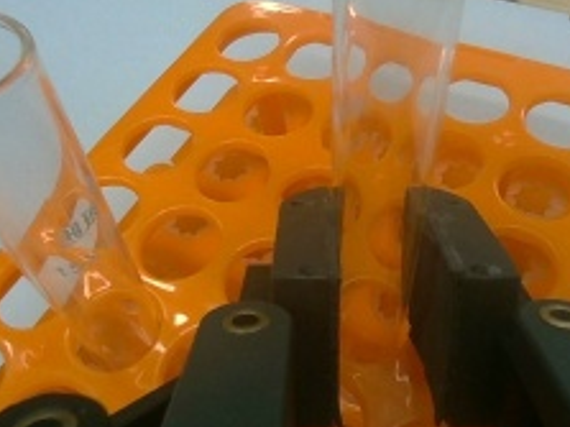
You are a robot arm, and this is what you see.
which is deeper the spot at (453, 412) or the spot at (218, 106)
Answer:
The spot at (218, 106).
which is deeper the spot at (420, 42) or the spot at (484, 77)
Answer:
The spot at (484, 77).
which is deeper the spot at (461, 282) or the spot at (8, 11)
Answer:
The spot at (8, 11).
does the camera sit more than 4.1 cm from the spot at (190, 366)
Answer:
Yes.
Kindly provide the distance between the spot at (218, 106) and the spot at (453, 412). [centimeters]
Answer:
Approx. 10.4 cm.
